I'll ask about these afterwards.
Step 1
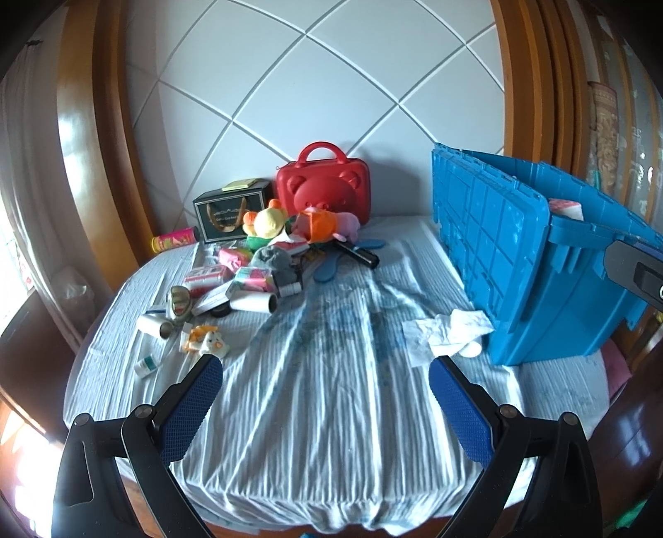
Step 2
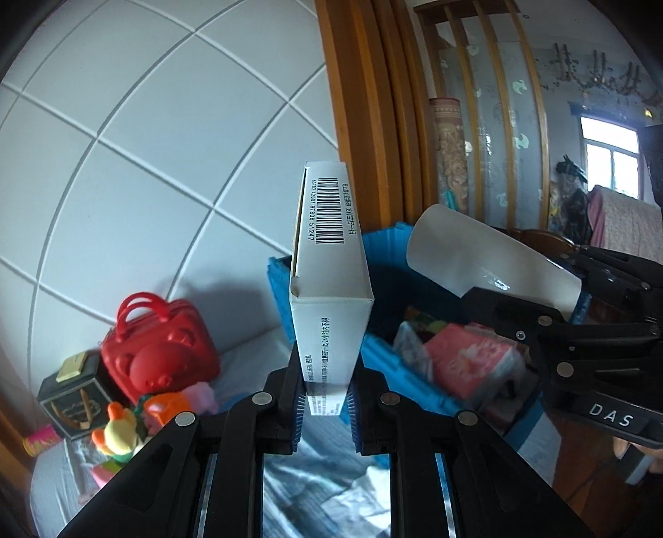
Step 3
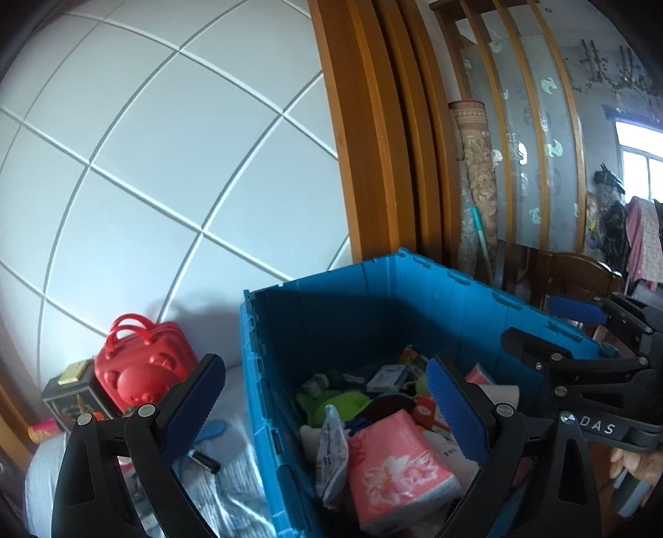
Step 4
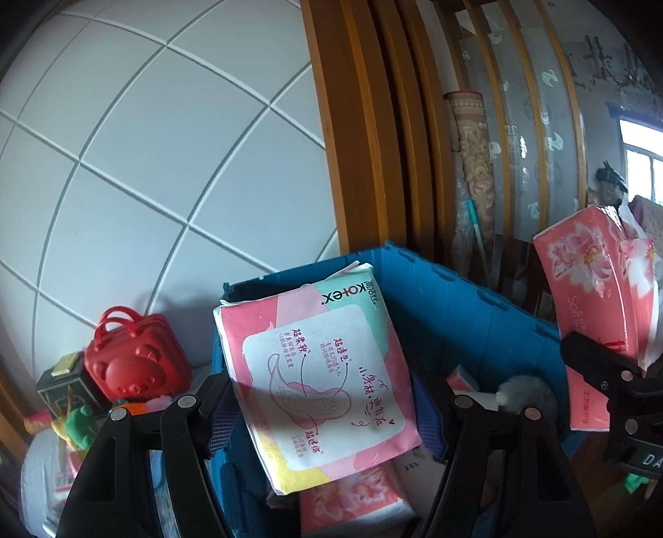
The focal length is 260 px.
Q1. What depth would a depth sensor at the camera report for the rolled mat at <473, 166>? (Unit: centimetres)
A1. 87.9 cm.

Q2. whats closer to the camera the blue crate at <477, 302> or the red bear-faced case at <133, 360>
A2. The blue crate.

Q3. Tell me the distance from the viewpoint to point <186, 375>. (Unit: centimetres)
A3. 60.0 cm.

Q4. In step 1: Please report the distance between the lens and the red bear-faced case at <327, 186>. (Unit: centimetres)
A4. 72.8 cm.

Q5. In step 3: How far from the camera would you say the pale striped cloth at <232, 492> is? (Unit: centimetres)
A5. 35.5 cm.

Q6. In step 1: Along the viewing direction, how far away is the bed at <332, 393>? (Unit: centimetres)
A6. 37.3 cm.

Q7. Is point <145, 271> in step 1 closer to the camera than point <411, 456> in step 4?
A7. No.

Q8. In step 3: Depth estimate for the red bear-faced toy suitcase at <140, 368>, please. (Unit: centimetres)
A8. 47.6 cm.

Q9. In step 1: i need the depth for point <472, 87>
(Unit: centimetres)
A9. 62.5 cm.

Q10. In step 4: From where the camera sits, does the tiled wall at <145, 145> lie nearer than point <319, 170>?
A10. Yes.

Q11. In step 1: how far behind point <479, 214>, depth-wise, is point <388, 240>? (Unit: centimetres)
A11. 42.5 cm.

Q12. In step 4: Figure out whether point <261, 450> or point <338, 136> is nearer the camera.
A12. Point <261, 450>.

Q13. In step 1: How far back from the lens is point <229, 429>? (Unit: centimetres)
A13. 32.5 cm.

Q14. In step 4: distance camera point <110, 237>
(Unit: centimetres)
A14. 50.6 cm.

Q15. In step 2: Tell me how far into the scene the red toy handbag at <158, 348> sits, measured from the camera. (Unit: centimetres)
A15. 48.1 cm.

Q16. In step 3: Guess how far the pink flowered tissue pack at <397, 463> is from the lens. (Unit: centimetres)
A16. 17.3 cm.

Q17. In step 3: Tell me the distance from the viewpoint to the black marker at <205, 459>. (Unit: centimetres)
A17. 40.2 cm.

